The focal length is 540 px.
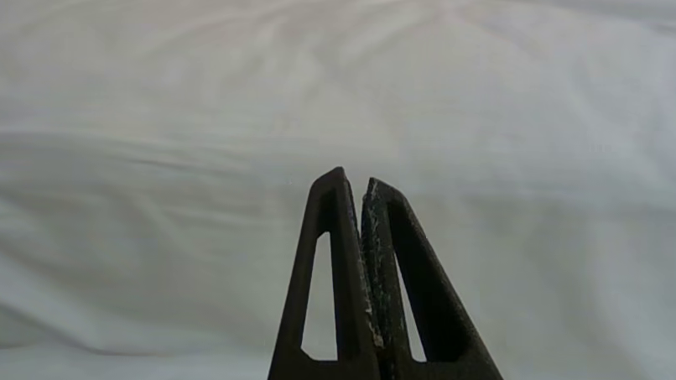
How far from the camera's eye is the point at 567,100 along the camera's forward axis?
0.343 meters

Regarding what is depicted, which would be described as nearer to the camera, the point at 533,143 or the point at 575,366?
the point at 533,143

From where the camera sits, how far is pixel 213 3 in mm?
428

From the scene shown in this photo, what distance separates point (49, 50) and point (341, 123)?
0.216 m

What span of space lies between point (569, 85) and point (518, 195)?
0.080 m

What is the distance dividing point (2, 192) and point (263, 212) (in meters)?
0.187

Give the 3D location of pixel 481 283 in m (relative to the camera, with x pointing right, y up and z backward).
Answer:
(0.097, -0.064, -0.369)

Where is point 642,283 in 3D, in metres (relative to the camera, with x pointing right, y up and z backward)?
(0.198, -0.061, -0.357)

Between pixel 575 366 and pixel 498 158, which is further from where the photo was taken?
pixel 575 366

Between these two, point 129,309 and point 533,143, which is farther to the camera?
point 129,309

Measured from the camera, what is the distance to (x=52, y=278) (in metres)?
0.403

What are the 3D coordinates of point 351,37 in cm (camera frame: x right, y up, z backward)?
(0.8, 10.5, -38.2)

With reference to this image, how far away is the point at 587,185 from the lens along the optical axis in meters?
0.327

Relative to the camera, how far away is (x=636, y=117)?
1.109 ft

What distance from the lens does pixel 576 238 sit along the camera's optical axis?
342mm

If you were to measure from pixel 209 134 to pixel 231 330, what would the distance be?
0.570 ft

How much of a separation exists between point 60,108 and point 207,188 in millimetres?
113

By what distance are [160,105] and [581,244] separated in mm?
283

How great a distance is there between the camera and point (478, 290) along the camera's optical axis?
374mm

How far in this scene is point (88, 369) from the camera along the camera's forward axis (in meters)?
0.450

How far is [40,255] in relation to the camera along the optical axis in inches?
15.40
